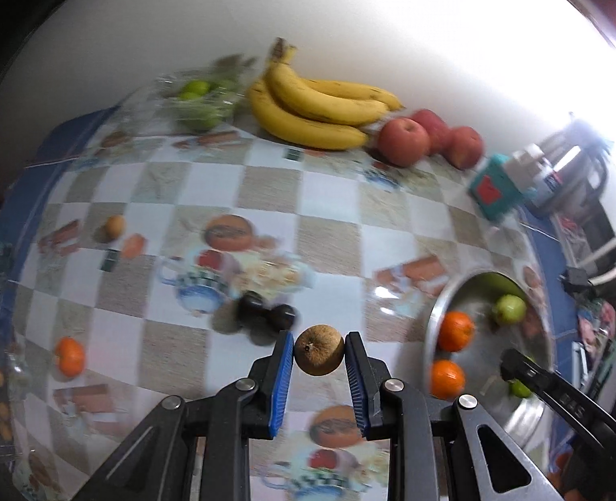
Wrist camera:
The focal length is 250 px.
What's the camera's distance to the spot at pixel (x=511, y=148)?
Roughly 0.382 metres.
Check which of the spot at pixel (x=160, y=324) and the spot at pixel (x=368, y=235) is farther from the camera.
The spot at pixel (x=368, y=235).
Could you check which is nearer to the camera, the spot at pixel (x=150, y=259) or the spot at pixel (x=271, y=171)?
The spot at pixel (x=150, y=259).
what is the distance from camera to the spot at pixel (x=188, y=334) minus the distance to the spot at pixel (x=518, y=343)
Roughly -0.041 metres.
